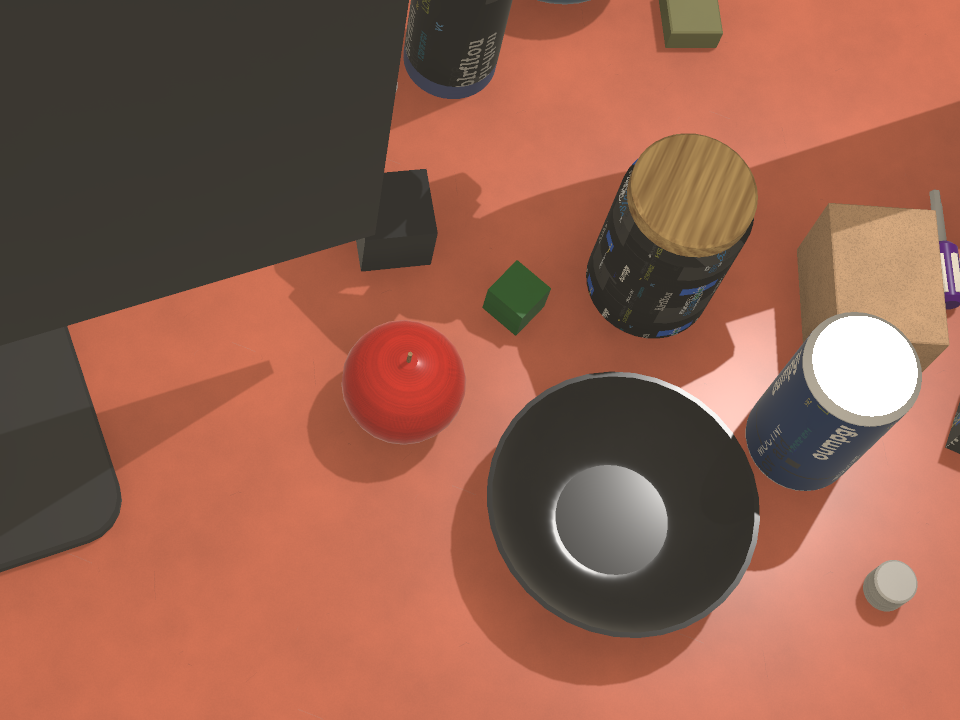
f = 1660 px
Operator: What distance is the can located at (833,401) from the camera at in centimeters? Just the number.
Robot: 87.9
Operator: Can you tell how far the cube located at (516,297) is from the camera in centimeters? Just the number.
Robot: 98.4
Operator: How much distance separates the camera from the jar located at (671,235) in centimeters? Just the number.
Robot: 89.9
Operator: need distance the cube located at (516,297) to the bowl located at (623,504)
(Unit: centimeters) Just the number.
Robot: 13.7
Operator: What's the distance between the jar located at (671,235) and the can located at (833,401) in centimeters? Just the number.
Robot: 12.4
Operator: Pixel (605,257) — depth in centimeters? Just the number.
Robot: 96.7
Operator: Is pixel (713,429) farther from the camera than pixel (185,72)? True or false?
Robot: True.
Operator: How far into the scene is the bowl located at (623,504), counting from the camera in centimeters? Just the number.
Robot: 96.8
